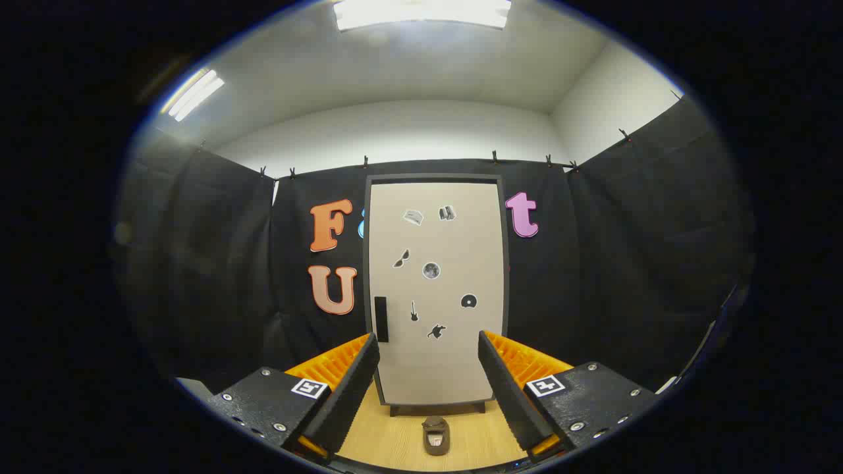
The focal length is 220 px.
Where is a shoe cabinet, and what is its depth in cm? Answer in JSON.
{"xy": [435, 289], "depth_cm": 51.0}
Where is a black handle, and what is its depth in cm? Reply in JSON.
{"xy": [380, 319], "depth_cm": 48.4}
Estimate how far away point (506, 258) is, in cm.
52.0
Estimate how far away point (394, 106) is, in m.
1.803
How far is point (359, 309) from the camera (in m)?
1.015
